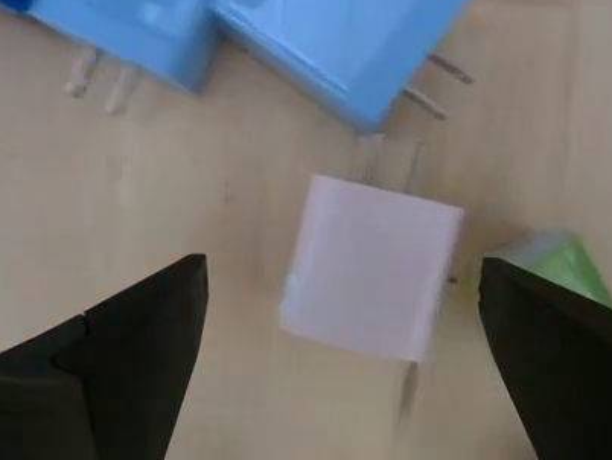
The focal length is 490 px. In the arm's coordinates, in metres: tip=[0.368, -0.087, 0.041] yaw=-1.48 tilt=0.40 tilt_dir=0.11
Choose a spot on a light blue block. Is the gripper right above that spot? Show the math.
Light blue block: at (340, 5)
Going straight down, the gripper lands at: (328, 257)
Gap right in the image ≈ 0.001 m
Gap up in the image ≈ 0.068 m
Image right, in the arm's axes = (cos(yaw), sin(yaw)) = (cos(-1.48), sin(-1.48)) = (0.091, -0.996)
Image up, in the arm's axes = (-sin(yaw), cos(yaw)) = (0.996, 0.091)
Move = gap right × image right + gap up × image up = 0.001 × (0.091, -0.996) + 0.068 × (0.996, 0.091) = (0.068, 0.005) m
New position = tip + move = (0.368, -0.087) + (0.068, 0.005) = (0.436, -0.082) m
Length of the move = √(0.068² + 0.005²) = 0.068 m
Lined up (within 0.02 m)? 0.068 ≥ 0.02, so no
